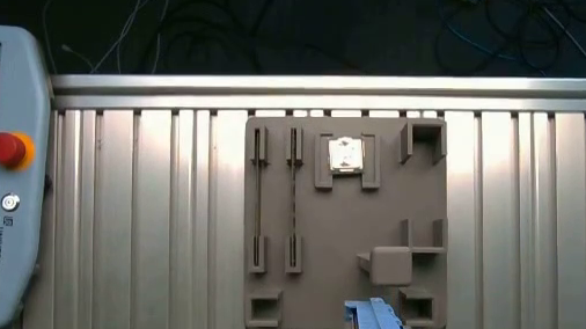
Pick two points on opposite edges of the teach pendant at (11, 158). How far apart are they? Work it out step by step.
Actual size ≈ 28.8 cm
Opposite edges: (11, 27), (11, 321)
Size in pixels = 321 - 27 = 294 px
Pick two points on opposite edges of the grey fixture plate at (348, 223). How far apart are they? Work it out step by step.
Actual size ≈ 20.2 cm
Opposite edges: (244, 223), (447, 223)
Size in pixels = 447 - 244 = 203 px
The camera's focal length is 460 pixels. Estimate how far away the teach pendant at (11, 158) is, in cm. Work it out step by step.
Distance = focal length * actual size / size in pixels = 460 * 28.8 / 294 = 45.1 cm
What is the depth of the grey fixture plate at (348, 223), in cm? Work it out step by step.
Distance = focal length * actual size / size in pixels = 460 * 20.2 / 203 = 45.8 cm
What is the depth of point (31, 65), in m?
0.448
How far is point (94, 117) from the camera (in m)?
0.477
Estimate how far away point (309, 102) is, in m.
0.482
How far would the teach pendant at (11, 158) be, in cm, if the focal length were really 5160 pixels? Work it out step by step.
Distance = focal length * actual size / size in pixels = 5160 * 28.8 / 294 = 505.5 cm
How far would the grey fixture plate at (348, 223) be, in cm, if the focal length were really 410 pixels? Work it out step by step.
Distance = focal length * actual size / size in pixels = 410 * 20.2 / 203 = 40.8 cm
